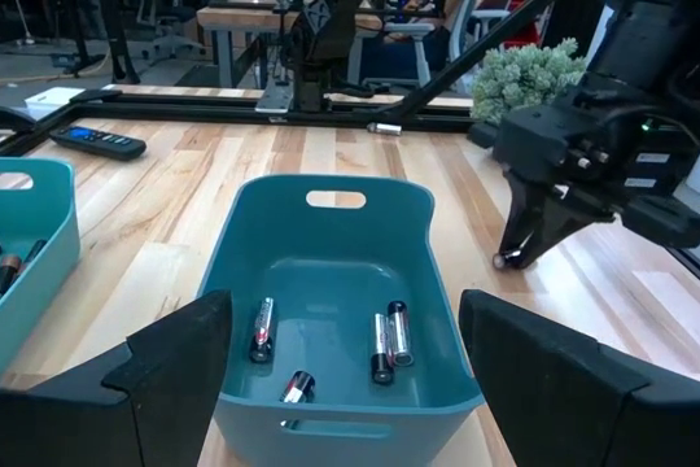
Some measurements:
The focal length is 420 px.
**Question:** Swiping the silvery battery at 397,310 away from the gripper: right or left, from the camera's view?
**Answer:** Right.

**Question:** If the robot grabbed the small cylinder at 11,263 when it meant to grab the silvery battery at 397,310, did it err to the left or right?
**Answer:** Left.

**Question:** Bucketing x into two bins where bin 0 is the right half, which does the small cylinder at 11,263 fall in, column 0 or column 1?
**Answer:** Column 1.

